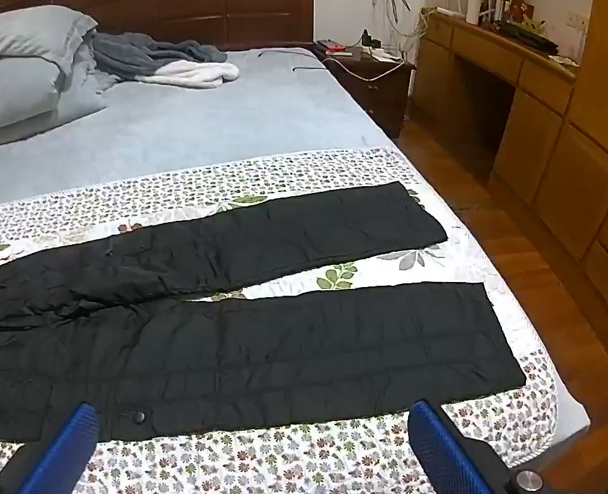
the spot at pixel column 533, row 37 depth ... 153.7 cm
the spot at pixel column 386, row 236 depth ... 73.1 cm
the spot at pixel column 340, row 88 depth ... 143.7 cm
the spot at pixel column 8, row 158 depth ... 98.9 cm
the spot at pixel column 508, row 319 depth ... 59.5 cm
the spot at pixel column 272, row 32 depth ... 181.5 cm
